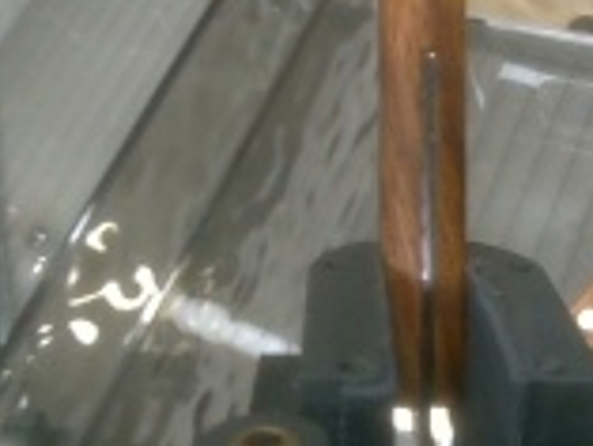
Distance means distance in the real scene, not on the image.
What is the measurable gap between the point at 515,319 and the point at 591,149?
189 mm

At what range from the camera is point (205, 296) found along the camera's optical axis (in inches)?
7.76

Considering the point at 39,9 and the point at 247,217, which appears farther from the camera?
the point at 39,9

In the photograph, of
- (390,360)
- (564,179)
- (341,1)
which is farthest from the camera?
(564,179)

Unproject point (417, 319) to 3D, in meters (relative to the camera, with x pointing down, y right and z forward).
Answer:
(0.011, 0.014, 0.092)

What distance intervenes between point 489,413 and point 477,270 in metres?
0.018

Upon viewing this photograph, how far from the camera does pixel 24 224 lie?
0.986 ft

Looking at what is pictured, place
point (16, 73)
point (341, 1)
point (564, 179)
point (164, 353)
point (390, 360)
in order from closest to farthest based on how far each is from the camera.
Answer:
1. point (390, 360)
2. point (164, 353)
3. point (341, 1)
4. point (564, 179)
5. point (16, 73)

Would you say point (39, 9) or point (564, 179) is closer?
point (564, 179)

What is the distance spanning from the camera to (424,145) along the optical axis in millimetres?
90

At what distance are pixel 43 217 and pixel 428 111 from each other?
0.235 m

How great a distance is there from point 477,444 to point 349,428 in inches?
0.80

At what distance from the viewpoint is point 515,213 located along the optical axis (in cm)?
25.2

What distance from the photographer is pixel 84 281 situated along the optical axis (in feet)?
0.668

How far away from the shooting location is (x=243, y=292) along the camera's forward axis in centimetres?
21.2

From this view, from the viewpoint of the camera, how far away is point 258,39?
0.792ft

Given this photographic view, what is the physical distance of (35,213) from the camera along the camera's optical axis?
0.302 m

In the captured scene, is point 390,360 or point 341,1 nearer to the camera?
point 390,360

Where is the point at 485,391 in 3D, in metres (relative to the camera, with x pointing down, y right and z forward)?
(0.017, 0.020, 0.083)

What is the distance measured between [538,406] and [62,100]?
0.932ft

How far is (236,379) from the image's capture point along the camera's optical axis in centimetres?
21.9

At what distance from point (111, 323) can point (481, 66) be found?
152 mm

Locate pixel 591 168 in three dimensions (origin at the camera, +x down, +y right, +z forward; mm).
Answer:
(-17, 92, 253)
